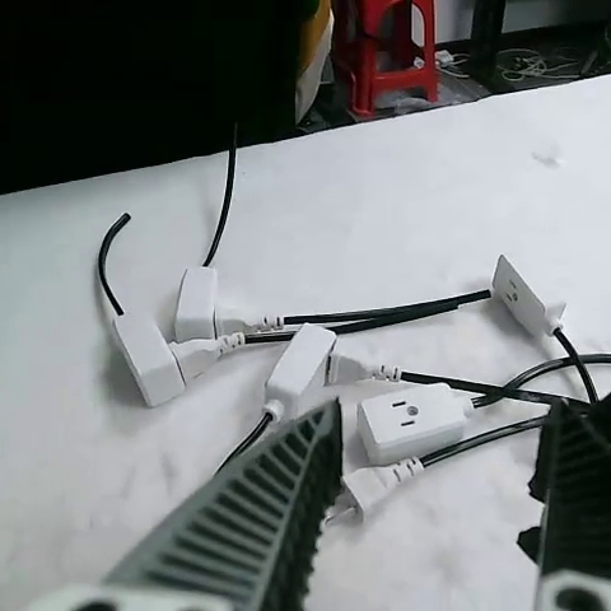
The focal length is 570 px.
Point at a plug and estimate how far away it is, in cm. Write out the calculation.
Pixel: (407, 423)
Opposite edges: (407, 388), (424, 453)
Size in pixels = √((424 − 407)² + (453 − 388)²) = 67 px
Real size ≈ 3.3 cm
Distance from the camera = focal length × real size ÷ size in pixels = 570 × 3.3 ÷ 67 = 28.1 cm
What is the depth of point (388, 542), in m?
0.256
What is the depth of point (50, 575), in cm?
24.6
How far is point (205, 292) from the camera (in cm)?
33.0
